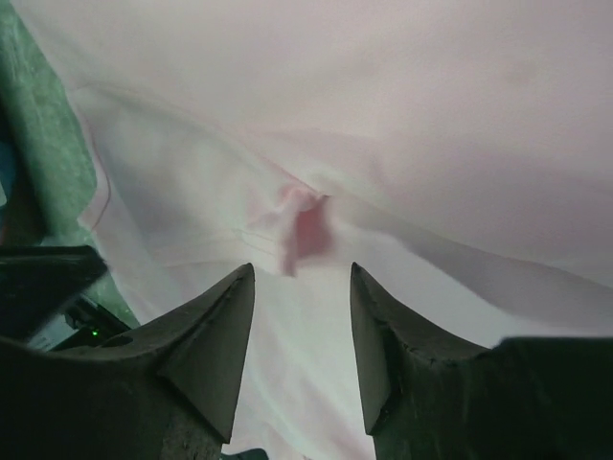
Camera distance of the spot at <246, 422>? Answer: The camera is 339 mm from the spot at <246, 422>.
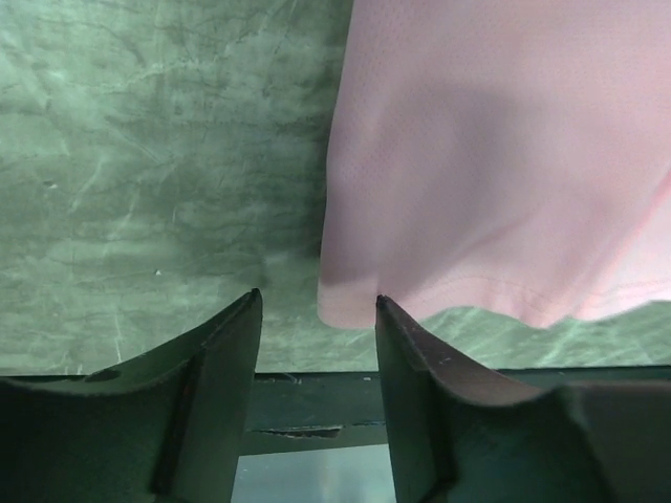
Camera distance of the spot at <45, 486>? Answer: The camera is 45 mm from the spot at <45, 486>.
